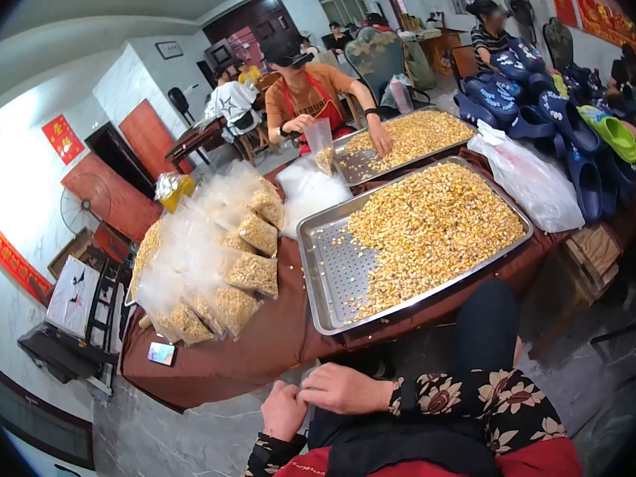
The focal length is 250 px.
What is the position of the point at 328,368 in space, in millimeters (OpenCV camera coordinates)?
(16, 206, 350)

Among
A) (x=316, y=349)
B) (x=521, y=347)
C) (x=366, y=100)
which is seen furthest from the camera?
(x=366, y=100)

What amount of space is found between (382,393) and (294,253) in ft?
1.67

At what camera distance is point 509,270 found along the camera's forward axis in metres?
0.45

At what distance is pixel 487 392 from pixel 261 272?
1.989 feet

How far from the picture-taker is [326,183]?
0.92 metres

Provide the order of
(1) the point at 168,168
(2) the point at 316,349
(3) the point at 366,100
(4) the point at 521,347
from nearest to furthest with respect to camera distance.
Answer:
1. (2) the point at 316,349
2. (4) the point at 521,347
3. (3) the point at 366,100
4. (1) the point at 168,168

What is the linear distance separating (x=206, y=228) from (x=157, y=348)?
49.7cm

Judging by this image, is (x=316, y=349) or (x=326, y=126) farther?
(x=326, y=126)

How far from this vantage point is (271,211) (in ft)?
2.69

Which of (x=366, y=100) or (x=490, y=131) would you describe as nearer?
(x=490, y=131)

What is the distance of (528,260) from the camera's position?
0.44 metres

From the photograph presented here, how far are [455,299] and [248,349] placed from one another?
0.52 meters

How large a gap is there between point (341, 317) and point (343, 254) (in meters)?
0.19

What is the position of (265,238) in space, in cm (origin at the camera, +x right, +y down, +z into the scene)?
(-16.5, 0.2, 75.5)

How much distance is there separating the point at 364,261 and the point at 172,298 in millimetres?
605

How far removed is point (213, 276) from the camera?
67.2cm

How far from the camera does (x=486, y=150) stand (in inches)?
25.55

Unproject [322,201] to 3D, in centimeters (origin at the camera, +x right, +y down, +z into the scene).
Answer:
(1.4, -12.9, 84.8)

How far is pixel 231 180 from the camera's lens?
88.7cm

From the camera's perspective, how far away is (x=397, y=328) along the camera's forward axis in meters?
0.50

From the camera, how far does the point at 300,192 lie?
3.116 ft

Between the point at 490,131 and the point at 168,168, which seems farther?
the point at 168,168
